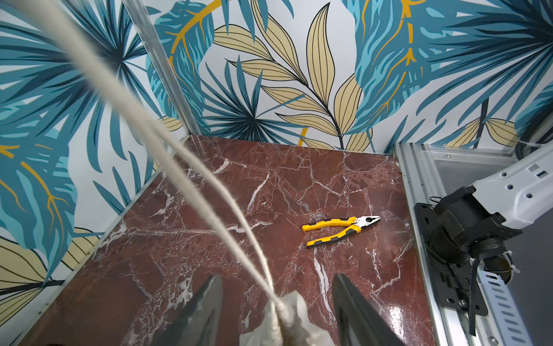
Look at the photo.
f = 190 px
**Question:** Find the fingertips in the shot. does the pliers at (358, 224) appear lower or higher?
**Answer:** Higher

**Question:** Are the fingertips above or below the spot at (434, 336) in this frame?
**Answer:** Above

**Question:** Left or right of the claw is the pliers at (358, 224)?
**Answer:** Right

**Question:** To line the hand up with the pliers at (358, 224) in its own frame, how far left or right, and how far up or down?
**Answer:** 18.2 cm right and 20.2 cm down

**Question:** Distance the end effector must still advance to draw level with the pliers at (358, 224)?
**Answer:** 27.2 cm

